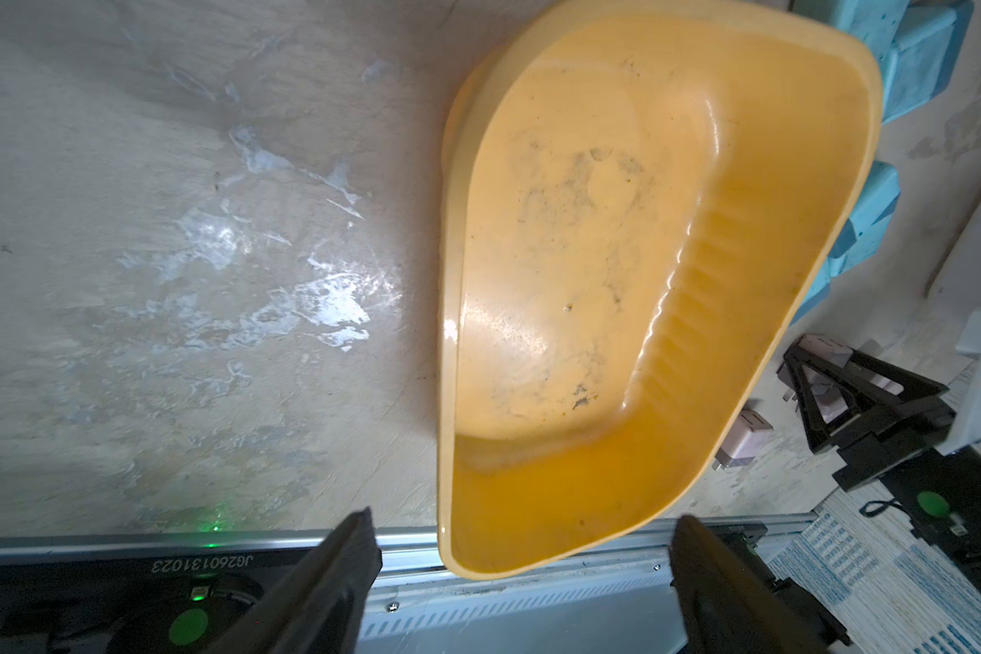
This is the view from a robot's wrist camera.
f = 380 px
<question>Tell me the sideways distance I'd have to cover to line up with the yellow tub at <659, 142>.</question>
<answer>59mm to the right</answer>
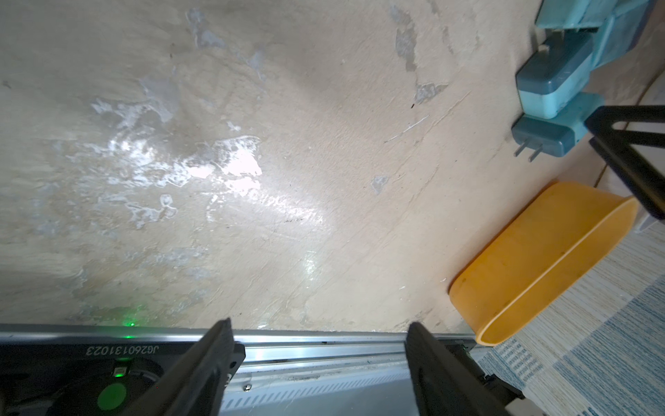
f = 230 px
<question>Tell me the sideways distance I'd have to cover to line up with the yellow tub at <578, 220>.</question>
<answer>298mm to the right</answer>
